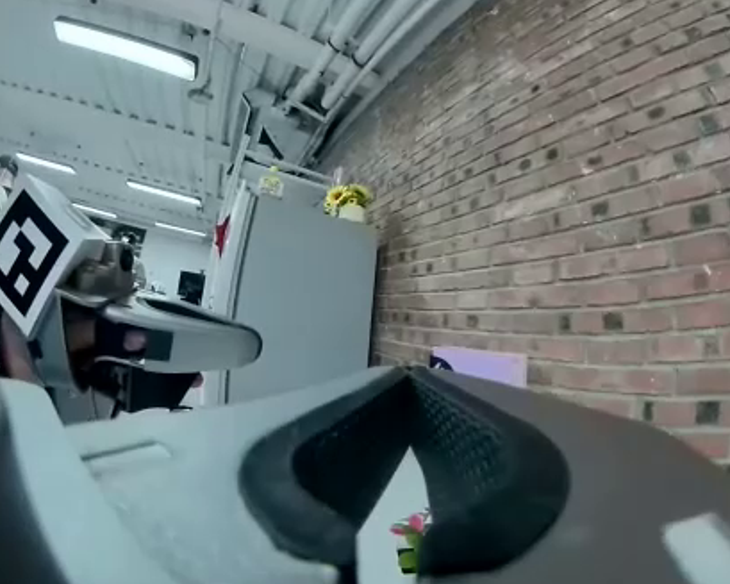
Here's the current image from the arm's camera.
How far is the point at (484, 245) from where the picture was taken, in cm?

71

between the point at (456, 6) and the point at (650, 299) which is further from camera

point at (456, 6)

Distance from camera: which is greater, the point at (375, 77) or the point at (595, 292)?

point at (375, 77)

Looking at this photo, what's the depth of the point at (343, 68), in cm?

139

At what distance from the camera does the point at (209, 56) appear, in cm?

138

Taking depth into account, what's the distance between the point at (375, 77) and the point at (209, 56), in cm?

125

